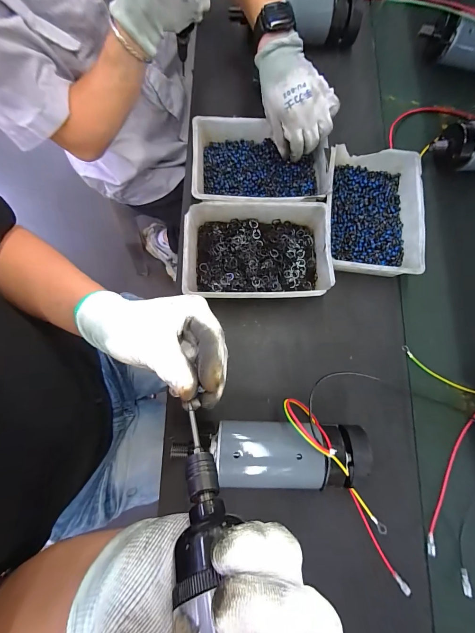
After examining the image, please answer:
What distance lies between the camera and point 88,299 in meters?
0.271

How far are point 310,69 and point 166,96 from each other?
316mm

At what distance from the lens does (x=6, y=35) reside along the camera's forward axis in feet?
1.130

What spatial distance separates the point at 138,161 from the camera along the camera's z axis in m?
0.574

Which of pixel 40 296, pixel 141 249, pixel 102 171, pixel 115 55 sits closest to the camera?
pixel 40 296

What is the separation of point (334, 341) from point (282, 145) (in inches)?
12.29

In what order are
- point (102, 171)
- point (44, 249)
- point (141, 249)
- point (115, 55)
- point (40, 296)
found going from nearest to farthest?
1. point (40, 296)
2. point (44, 249)
3. point (115, 55)
4. point (102, 171)
5. point (141, 249)

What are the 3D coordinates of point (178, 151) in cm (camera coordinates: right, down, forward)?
(-12.8, -36.6, 64.2)

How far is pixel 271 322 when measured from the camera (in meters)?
0.422

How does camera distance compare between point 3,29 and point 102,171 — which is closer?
point 3,29

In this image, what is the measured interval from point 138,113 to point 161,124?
4.7 centimetres

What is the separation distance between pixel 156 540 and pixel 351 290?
0.386 metres

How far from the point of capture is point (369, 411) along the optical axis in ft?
1.309

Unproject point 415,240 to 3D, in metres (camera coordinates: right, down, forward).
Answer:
(0.265, -0.112, 0.410)

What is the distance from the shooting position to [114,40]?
36.4 centimetres

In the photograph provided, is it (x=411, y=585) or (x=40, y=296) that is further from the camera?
(x=411, y=585)

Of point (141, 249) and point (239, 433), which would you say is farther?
point (141, 249)

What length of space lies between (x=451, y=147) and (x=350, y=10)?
0.296m

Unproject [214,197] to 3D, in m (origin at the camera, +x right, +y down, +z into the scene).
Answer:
(-0.030, -0.168, 0.407)

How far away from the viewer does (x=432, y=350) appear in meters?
0.421

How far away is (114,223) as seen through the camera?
1.014 meters

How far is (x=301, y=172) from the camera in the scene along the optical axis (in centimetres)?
46.5

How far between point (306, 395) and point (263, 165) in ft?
1.210
